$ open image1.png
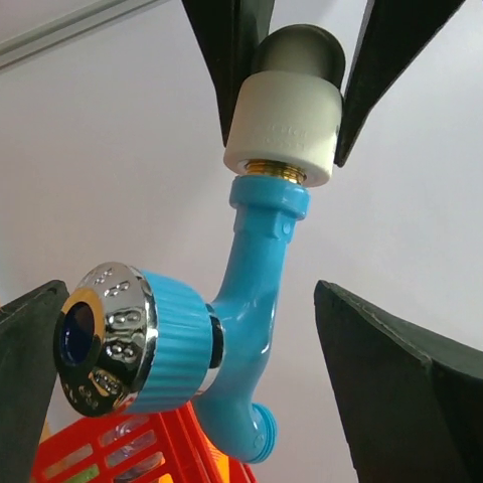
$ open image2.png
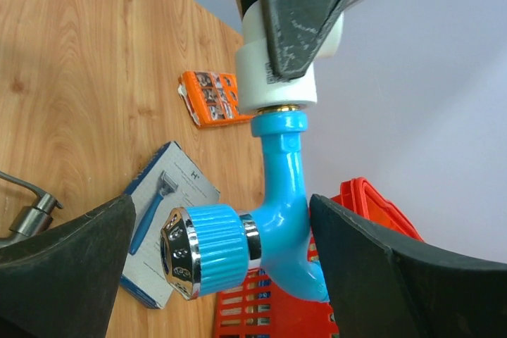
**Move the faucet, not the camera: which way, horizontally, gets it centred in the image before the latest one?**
Right

